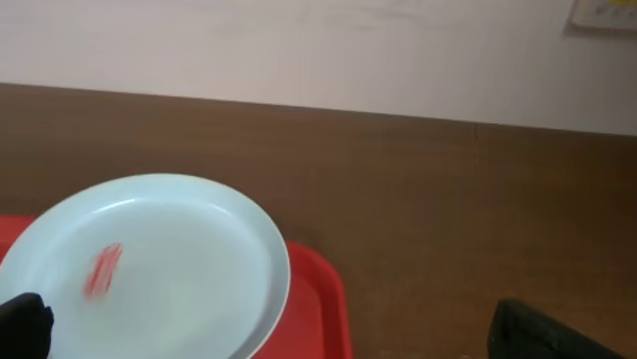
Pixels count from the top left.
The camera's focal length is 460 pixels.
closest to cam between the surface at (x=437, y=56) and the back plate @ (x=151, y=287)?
The back plate @ (x=151, y=287).
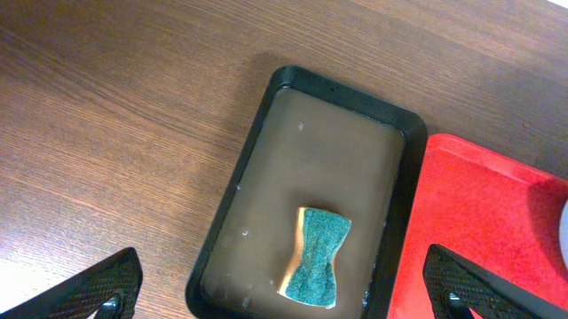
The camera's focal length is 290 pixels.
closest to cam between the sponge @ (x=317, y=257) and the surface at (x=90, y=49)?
The sponge @ (x=317, y=257).
